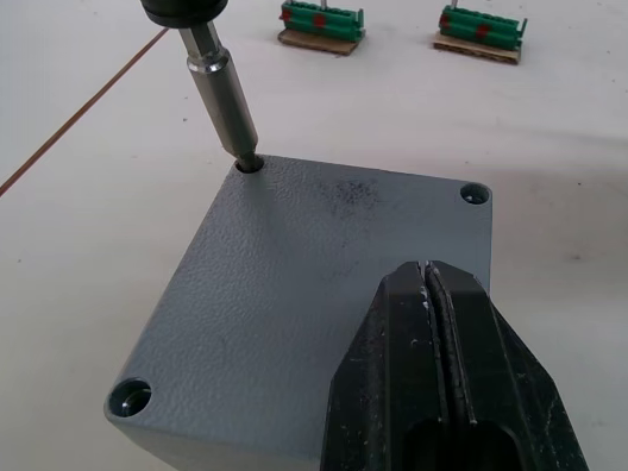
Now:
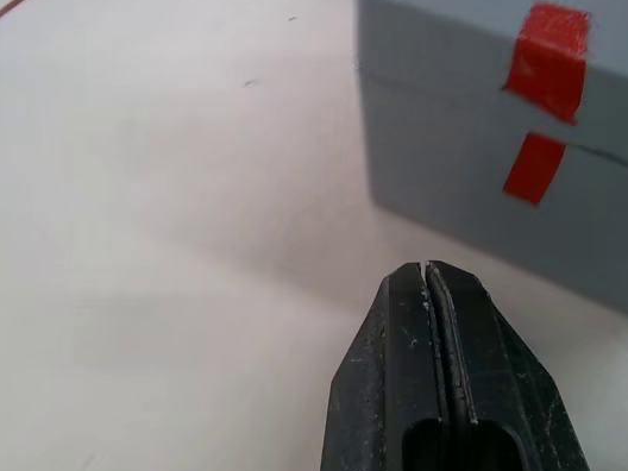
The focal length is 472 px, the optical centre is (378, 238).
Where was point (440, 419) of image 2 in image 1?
on the gripper
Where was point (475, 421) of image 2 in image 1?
on the gripper
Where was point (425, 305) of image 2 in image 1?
on the gripper
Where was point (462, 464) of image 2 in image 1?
on the gripper
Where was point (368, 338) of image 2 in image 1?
on the gripper
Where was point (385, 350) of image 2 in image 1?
on the gripper
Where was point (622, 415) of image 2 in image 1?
out of view
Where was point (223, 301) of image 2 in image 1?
out of view
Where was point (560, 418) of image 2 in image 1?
on the gripper
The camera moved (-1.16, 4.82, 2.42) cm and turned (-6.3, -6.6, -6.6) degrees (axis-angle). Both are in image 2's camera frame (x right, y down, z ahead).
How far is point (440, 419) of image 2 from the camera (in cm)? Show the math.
Match in image 1: it moves with the camera, so can't triangulate
Depth ≈ 5.8 cm
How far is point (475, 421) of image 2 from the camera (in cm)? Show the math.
Match in image 1: it moves with the camera, so can't triangulate
Depth ≈ 5.6 cm
